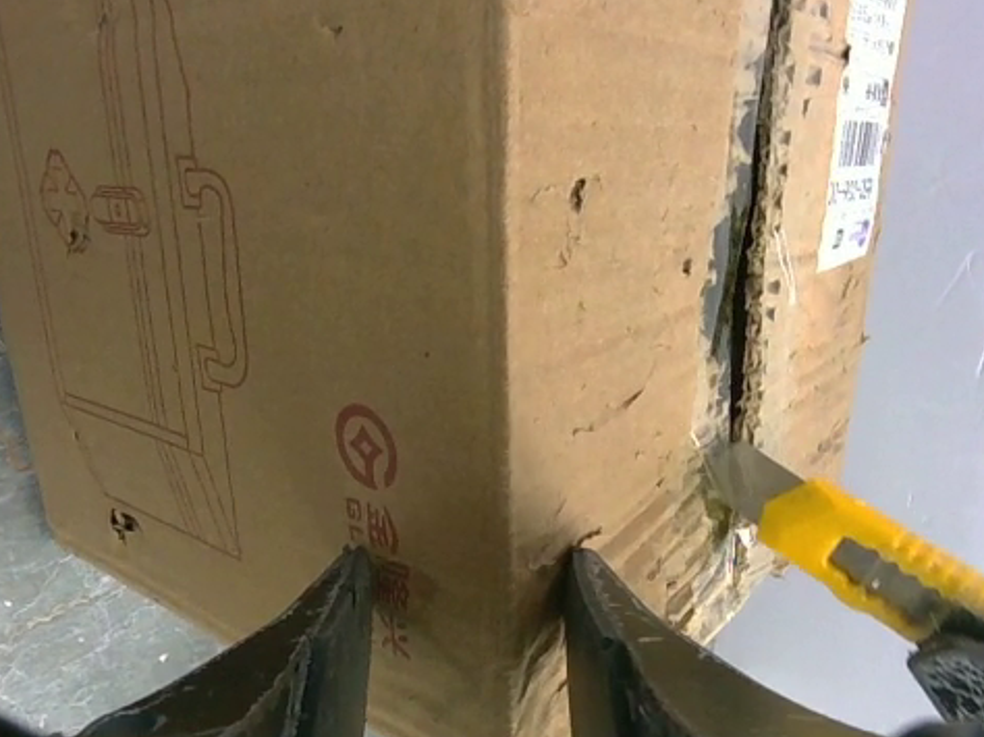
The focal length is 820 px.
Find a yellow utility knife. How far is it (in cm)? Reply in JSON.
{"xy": [885, 569], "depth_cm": 17.9}
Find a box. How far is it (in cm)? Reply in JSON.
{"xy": [399, 262], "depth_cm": 11.8}
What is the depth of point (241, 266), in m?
0.142
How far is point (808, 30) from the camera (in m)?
0.167
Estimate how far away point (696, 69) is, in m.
0.137
